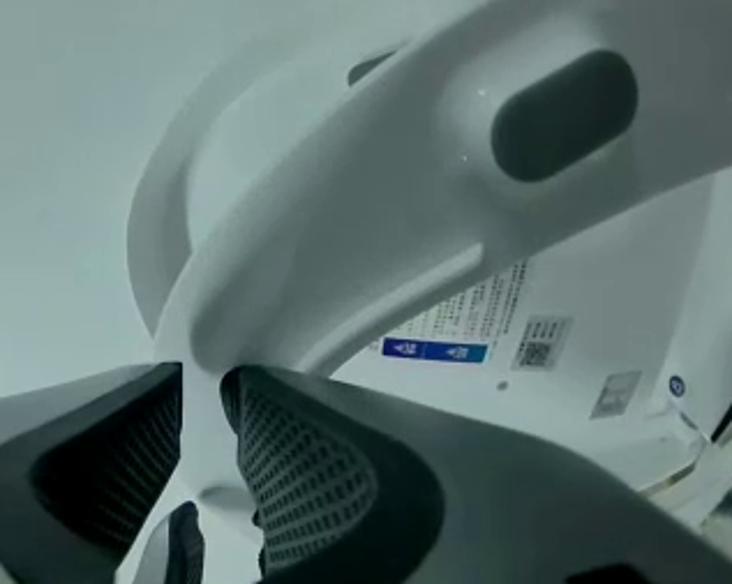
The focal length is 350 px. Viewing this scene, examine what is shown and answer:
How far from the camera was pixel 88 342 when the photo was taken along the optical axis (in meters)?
0.32

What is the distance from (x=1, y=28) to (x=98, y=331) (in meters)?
0.34

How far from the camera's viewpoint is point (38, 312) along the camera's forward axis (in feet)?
0.93

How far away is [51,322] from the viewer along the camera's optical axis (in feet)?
0.96

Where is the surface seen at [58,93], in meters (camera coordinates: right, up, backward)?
(-0.246, 0.162, -0.180)

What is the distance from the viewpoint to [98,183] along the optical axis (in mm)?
232

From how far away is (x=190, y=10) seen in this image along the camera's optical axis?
0.18m

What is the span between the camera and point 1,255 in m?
0.24

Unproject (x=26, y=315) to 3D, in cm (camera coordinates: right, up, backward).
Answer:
(-37.6, -5.2, -28.1)

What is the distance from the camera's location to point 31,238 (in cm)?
23.8

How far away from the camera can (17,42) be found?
0.467ft

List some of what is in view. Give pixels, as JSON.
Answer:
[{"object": "seat", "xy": [525, 61]}]

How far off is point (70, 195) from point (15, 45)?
155 mm
